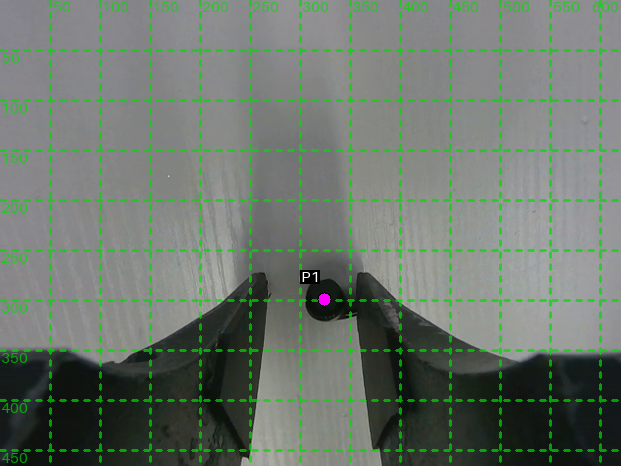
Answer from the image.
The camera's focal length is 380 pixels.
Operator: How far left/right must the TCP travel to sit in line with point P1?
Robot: right: 0.5 cm
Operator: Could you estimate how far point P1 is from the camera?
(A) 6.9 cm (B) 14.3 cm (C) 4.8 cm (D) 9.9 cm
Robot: (B)
